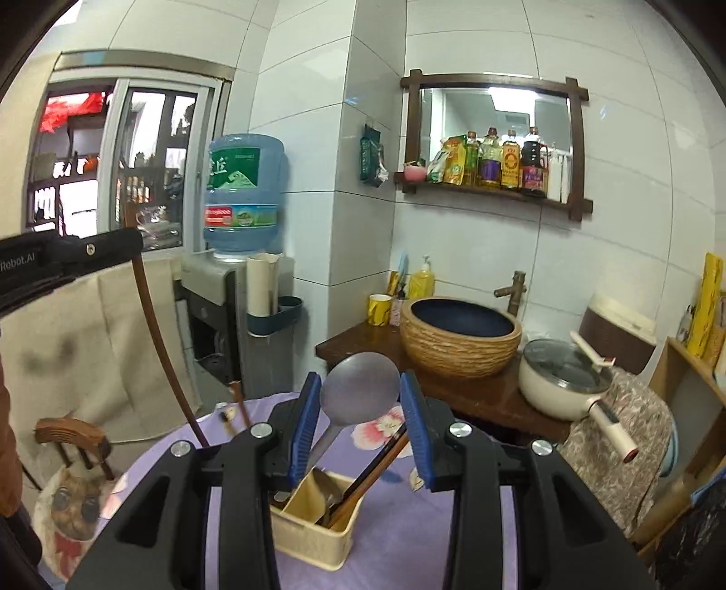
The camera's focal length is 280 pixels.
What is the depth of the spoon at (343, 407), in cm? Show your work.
Actual span ~ 2.5 cm
Edges: (323, 380), (356, 424)
Span in pixels = sqrt((356 - 323)**2 + (424 - 380)**2) = 55 px
Distance = focal length * actual span / span in pixels = 280 * 2.5 / 55 = 12.7 cm
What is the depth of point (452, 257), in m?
1.047
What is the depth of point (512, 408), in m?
0.605
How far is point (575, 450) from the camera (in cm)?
49.0
